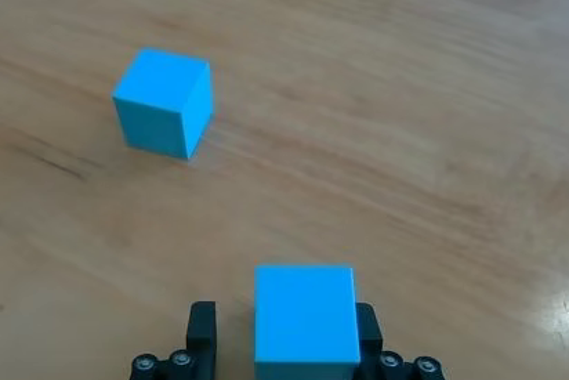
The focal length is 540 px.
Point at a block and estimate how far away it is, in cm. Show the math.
Location: (305, 324)
Opposite edges: (254, 328), (358, 328)
Apparent size = 358 - 254 = 104 px
Physical size ≈ 2.9 cm
Depth = focal length * physical size / apparent size = 540 * 2.9 / 104 = 15.1 cm
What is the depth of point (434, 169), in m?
0.228
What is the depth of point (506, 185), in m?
0.222
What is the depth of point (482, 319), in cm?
18.9
